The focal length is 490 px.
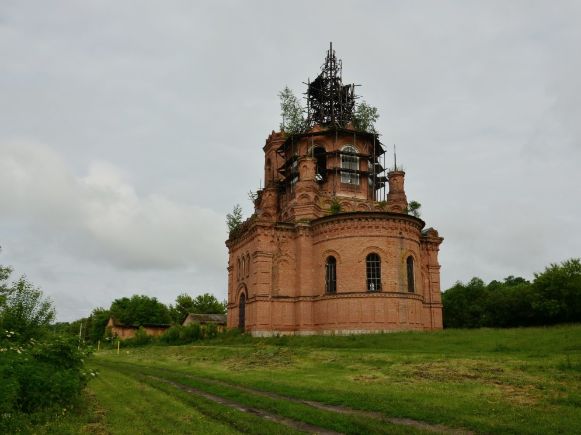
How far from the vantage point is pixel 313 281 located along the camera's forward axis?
3444 cm

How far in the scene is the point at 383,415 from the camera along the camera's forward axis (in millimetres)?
10118

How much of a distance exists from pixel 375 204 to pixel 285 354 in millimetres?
18256

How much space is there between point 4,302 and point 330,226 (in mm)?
21002

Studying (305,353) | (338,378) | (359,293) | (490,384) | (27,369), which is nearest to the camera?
(27,369)

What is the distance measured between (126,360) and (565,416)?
2606 centimetres

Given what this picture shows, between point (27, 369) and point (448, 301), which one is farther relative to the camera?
point (448, 301)

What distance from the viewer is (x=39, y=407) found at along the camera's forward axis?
31.6 feet

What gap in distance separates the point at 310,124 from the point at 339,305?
19.9 m

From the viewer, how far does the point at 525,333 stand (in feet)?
78.4

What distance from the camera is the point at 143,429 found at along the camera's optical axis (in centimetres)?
943

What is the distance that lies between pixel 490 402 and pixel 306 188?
26.8m

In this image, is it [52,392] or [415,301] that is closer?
[52,392]

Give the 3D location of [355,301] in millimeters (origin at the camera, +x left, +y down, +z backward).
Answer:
(-4228, 5495, -31560)

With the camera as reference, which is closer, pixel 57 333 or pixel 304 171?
pixel 57 333

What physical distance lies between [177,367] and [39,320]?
8089 mm

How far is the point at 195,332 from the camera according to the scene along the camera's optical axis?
127 ft

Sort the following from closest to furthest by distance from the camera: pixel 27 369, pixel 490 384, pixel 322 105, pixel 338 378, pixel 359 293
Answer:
pixel 27 369 < pixel 490 384 < pixel 338 378 < pixel 359 293 < pixel 322 105

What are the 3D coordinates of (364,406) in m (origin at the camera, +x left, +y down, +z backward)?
(-1.67, 4.28, -10.98)

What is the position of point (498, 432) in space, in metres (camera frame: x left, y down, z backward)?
(-3.64, 3.77, -8.43)

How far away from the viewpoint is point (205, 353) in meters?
29.0

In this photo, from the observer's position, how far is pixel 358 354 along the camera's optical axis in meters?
21.8

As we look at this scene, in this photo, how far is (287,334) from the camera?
33.6 metres
